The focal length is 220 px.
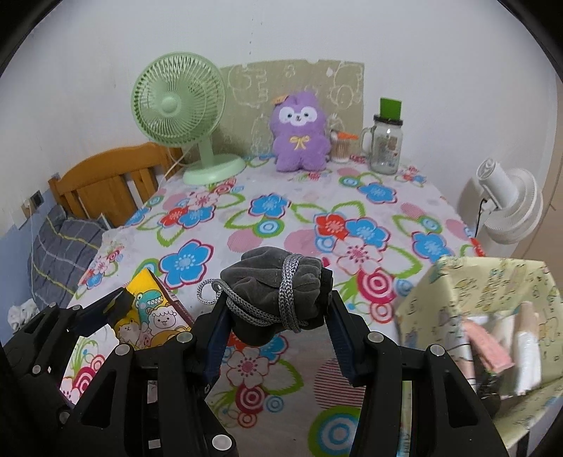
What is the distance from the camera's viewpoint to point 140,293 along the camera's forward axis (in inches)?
4.57

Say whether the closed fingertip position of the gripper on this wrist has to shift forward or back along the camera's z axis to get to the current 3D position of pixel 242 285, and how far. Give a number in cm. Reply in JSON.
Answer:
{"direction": "back", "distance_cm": 2.3}

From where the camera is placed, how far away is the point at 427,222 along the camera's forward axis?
1.043 ft

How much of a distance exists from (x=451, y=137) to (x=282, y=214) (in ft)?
2.056

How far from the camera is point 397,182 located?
431 mm

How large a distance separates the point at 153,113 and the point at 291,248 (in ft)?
1.259

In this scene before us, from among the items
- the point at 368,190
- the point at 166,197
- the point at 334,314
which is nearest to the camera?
the point at 334,314

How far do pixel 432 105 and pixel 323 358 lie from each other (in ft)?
2.290

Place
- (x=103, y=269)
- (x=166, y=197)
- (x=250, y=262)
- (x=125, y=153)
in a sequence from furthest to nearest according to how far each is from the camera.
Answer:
1. (x=125, y=153)
2. (x=166, y=197)
3. (x=103, y=269)
4. (x=250, y=262)

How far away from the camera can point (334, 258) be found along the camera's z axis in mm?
275

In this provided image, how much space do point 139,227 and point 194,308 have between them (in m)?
0.255

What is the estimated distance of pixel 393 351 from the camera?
6.4 cm

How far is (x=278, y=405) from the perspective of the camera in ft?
0.488

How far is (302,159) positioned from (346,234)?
241mm

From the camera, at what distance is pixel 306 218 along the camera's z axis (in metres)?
0.345

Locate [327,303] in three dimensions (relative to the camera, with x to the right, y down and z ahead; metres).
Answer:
(0.023, 0.031, 0.102)

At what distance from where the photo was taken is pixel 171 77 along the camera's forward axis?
0.284m

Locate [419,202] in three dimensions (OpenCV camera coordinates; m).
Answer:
(0.282, -0.078, 0.368)

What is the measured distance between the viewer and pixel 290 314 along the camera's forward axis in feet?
0.315

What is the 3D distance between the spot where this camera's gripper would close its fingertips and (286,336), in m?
0.092

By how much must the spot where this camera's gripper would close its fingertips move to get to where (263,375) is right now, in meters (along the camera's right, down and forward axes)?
(-0.016, 0.087, 0.042)

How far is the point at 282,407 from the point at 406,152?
2.273 feet

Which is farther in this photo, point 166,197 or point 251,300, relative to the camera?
point 166,197

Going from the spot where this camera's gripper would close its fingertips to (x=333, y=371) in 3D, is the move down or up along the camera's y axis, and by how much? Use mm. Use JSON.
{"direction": "down", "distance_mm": 83}

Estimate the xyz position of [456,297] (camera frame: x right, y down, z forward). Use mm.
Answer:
(116, 37, 103)

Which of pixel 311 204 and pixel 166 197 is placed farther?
pixel 166 197

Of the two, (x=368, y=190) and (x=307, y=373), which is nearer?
(x=307, y=373)
